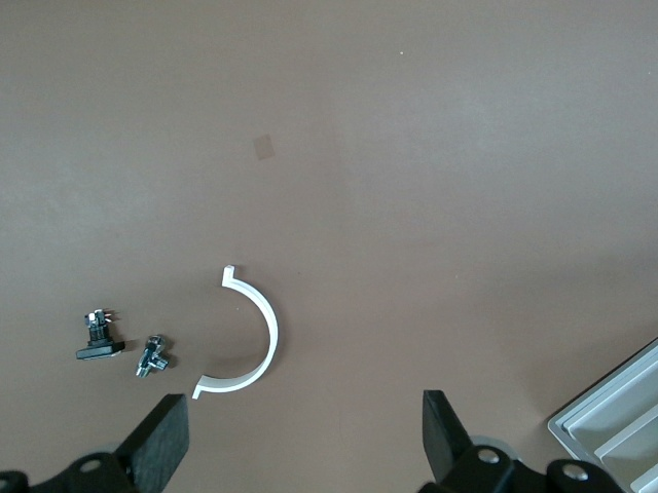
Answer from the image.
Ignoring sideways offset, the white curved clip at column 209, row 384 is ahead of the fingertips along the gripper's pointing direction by 38.3 centimetres.
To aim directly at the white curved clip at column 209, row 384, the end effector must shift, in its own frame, down.
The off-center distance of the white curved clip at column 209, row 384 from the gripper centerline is 16.4 centimetres left.
